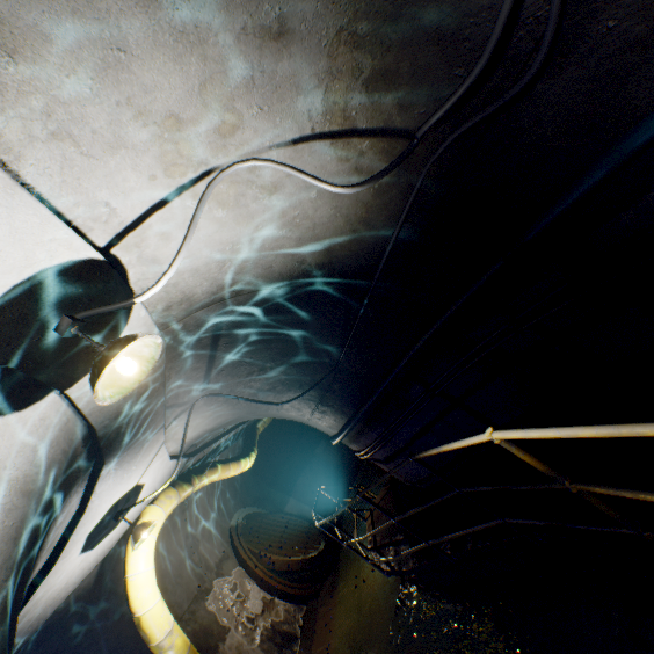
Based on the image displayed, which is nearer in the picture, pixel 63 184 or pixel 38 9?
pixel 38 9

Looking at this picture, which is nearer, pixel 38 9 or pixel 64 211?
pixel 38 9

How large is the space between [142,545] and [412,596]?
4.43 metres

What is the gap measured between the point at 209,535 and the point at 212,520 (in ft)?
1.51

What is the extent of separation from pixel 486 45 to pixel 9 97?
1.90 meters

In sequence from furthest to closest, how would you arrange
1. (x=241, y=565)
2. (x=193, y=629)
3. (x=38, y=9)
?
1. (x=241, y=565)
2. (x=193, y=629)
3. (x=38, y=9)

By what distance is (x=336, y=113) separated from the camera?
2.06 metres

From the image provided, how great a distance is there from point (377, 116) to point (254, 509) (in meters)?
12.2

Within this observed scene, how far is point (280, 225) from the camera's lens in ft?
9.91

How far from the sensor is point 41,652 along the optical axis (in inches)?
212

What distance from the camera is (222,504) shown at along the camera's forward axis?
10631 mm

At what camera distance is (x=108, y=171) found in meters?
1.90

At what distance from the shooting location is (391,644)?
648 cm

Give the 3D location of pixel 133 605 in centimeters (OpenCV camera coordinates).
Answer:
(-281, 405, 553)

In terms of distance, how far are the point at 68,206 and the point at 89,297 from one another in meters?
0.60

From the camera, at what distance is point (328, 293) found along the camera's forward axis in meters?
4.14

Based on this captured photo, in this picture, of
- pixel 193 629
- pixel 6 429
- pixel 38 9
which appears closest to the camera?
pixel 38 9

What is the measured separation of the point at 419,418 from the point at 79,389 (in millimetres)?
4096

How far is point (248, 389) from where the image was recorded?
560cm

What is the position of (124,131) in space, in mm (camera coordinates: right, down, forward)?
(-983, -952, 1775)

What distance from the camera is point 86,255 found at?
82.0 inches

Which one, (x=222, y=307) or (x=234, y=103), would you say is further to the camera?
(x=222, y=307)

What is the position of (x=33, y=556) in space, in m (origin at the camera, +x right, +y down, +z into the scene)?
(-2.37, 1.84, 3.05)
